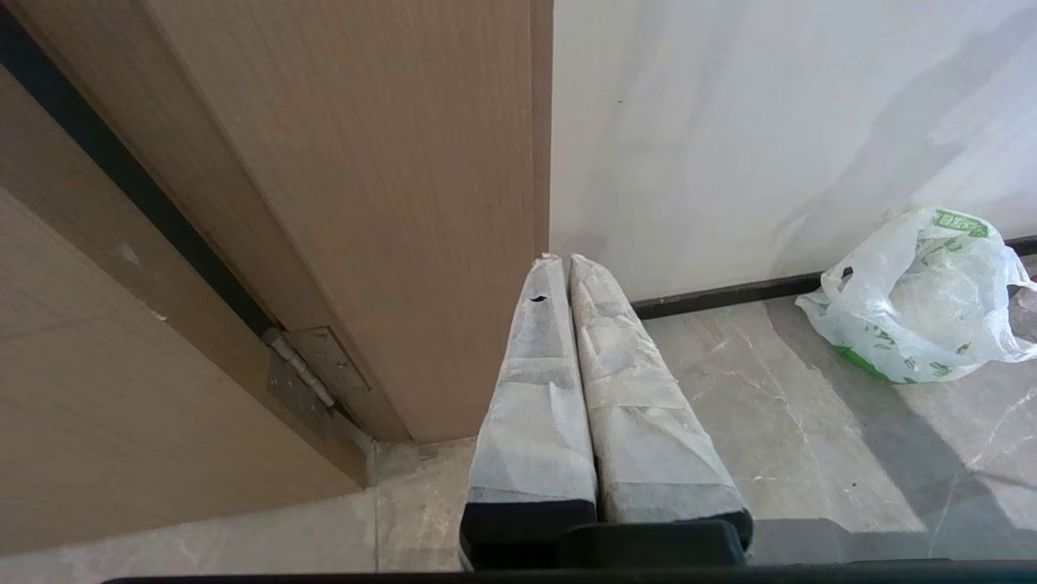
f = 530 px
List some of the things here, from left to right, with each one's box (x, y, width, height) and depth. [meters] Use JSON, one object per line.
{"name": "brown wooden door", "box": [0, 68, 365, 486], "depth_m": 0.417}
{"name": "metal door hinge", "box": [262, 327, 108, 98], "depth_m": 0.554}
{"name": "white plastic bag", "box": [796, 208, 241, 175], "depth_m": 0.731}

